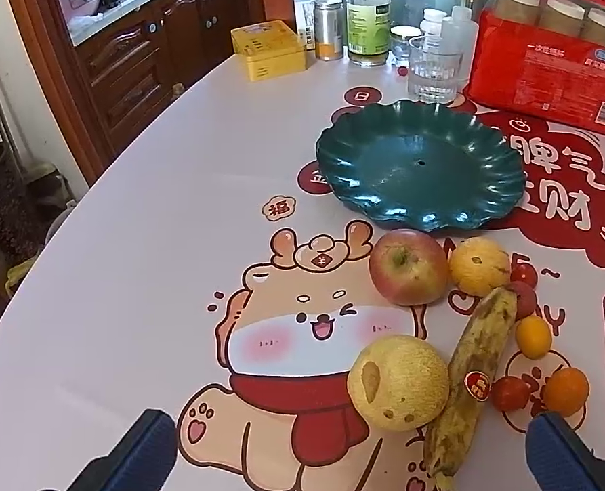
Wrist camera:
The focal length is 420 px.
Query: If I'm looking through this camera, how far away is the kumquat at (x=534, y=337), in centimetres? Round it.
Result: 29
Query: Let me know the depth of point (x=114, y=92). I need it in centimetres. Round it.
Result: 135
Query: What's the camera's distance to the empty dark green scalloped plate at (x=420, y=172), in centimetres? Round it.
Result: 46
Query: distance from camera to the spotted banana at (x=475, y=379), in centimetres? Round it.
Result: 26
Query: Compute the depth of the red apple at (x=407, y=267) in camera coordinates. I need it in centimetres. Round it.
Result: 32
Query: I wonder if point (x=461, y=135) is further away from the camera than the yellow pear at (x=398, y=382). (Y/N)
Result: Y
Query: depth from camera for the yellow tin at (x=267, y=51)
I need it in centimetres. Round it.
Result: 64
